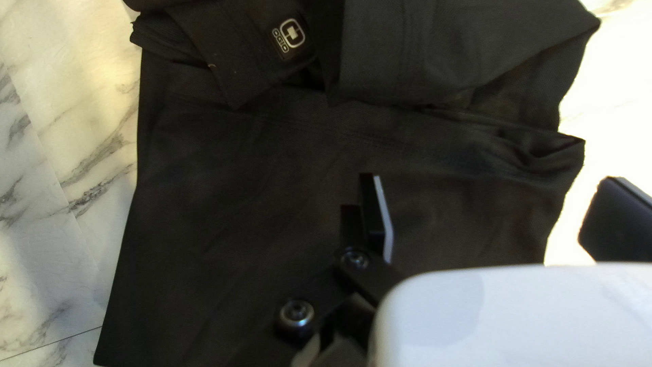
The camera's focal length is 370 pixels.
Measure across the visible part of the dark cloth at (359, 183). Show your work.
Real size ≈ 27.2 cm
Edges: (137, 183), (571, 183)
Size in the image = 571 − 137 = 434 px
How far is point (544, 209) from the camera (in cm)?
21.1
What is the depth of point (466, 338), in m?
0.06
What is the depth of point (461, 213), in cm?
21.5
